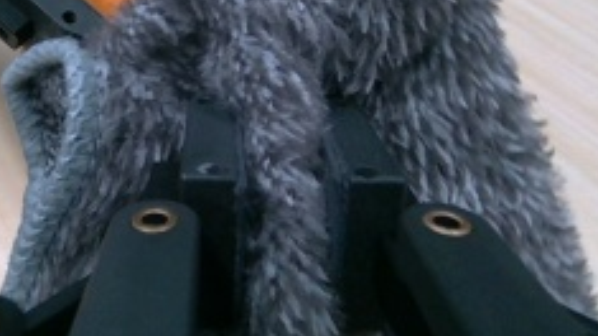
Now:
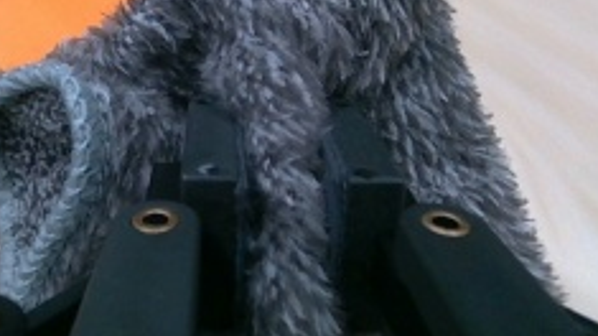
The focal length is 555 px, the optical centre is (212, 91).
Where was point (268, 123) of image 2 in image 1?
moved
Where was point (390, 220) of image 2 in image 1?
on the gripper
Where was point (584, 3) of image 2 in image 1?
out of view
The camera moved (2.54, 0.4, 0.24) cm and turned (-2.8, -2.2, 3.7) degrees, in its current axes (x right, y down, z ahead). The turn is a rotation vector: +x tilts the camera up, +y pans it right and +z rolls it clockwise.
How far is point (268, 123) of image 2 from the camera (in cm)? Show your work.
Same point in image 1: it moved, so can't triangulate
Estimated depth ≈ 8.3 cm
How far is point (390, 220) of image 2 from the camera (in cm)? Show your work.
Same point in image 1: it moves with the camera, so can't triangulate
Estimated depth ≈ 7.4 cm
